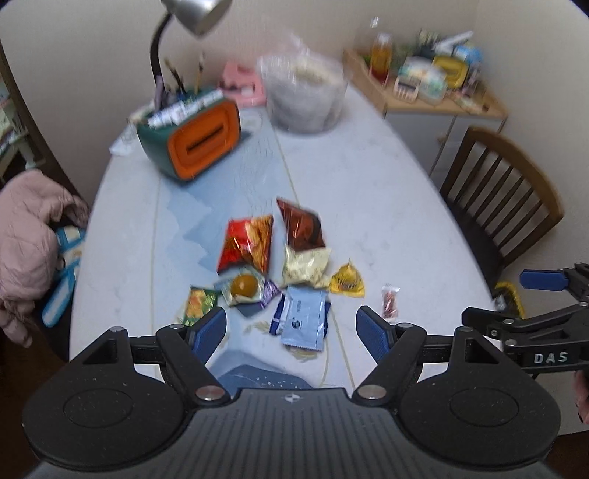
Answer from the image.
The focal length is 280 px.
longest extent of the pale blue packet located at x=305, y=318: 87 millimeters
